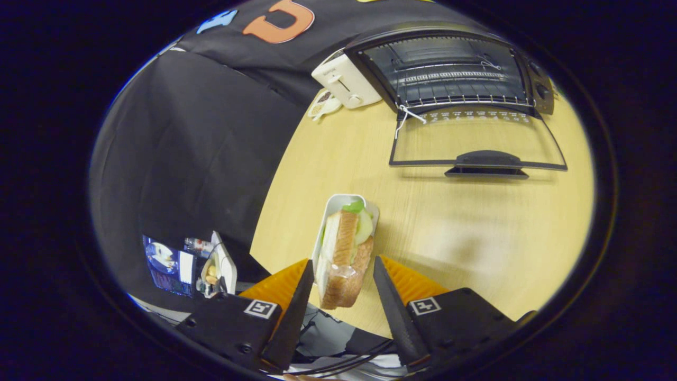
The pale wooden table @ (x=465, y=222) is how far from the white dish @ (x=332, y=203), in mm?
177 millimetres
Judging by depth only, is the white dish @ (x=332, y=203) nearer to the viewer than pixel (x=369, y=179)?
yes
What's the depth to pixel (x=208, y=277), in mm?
521 millimetres
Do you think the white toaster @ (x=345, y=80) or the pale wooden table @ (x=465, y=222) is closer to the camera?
the pale wooden table
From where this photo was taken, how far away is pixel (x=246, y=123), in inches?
25.9 inches
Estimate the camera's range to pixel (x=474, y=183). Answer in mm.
173 millimetres
